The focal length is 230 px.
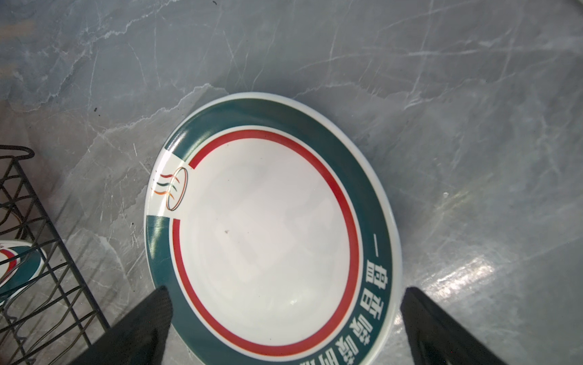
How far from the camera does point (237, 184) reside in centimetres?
17.0

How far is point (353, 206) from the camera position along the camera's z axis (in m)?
0.13

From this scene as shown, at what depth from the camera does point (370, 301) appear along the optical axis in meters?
0.13

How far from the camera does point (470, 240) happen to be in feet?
0.44

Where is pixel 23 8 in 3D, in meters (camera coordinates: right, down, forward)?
(-0.323, -0.197, 0.261)

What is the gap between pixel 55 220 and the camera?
0.27 metres

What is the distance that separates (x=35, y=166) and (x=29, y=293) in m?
0.16

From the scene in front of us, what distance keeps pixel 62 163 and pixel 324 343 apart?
32.6 centimetres

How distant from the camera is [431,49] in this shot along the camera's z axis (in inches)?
5.06

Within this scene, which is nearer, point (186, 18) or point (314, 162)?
point (314, 162)

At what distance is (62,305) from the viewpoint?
0.28 m

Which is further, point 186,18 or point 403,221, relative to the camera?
point 186,18

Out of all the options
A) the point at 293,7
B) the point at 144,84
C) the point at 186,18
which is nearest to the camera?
the point at 293,7

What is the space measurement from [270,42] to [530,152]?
0.17 metres

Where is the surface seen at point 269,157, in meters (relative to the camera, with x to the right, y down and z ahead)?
(-0.015, -0.016, 0.154)

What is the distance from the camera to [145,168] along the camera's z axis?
0.708 ft

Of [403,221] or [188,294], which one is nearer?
[403,221]

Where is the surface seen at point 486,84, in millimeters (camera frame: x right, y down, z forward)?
(106, -50, 122)

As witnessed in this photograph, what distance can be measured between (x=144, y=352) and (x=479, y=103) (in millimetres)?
186

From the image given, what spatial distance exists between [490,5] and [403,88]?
0.06 metres

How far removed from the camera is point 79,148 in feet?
0.81

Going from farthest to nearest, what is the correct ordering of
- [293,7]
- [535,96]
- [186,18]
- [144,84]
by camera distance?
[144,84], [186,18], [293,7], [535,96]

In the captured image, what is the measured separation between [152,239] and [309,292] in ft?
0.42
